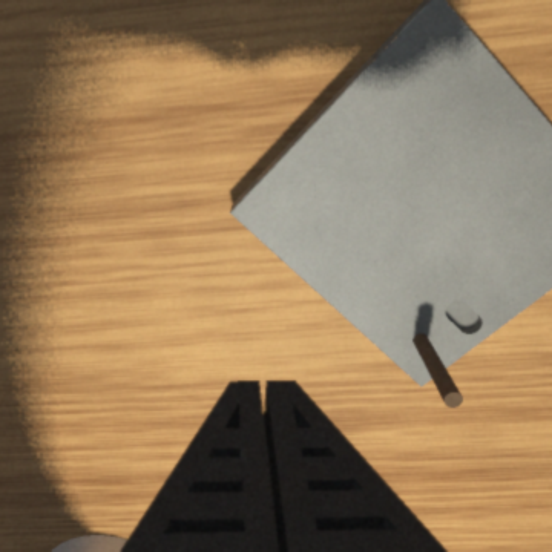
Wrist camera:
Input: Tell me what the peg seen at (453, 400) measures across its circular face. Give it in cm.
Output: 0.7
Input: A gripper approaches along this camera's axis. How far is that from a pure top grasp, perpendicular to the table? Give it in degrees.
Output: 22
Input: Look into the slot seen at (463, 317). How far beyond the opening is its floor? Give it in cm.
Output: 0.5
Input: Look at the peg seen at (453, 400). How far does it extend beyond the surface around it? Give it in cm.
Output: 4.4
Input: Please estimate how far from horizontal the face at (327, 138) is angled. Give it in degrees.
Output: 0
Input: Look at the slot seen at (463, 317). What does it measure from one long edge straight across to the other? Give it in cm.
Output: 1.0
